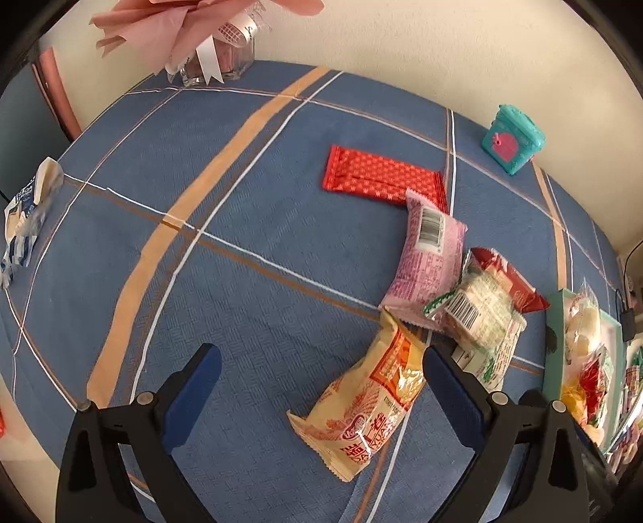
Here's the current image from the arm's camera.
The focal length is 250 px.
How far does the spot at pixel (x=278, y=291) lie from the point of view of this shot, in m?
0.174 m
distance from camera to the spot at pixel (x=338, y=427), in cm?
11.2 cm
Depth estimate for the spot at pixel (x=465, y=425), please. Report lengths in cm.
6.2 cm
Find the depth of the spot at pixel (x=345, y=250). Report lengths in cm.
19.0 cm
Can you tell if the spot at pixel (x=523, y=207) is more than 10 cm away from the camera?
yes
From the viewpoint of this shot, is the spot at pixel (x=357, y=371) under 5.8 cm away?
no
